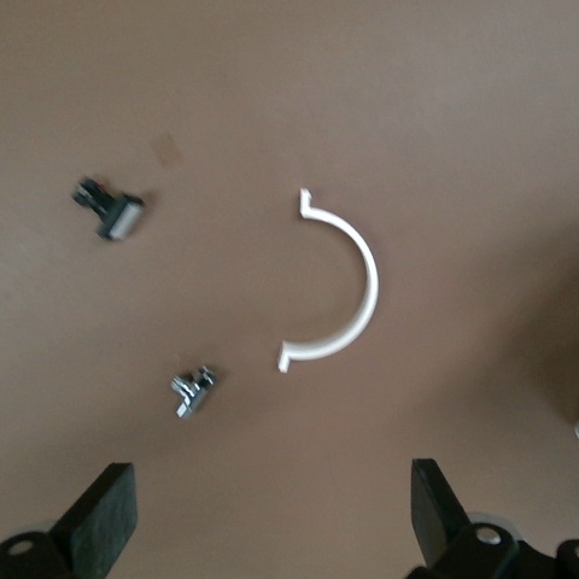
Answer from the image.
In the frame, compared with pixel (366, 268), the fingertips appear lower.
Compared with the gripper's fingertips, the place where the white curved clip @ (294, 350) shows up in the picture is higher.
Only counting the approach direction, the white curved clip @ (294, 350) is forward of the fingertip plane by 35 centimetres.
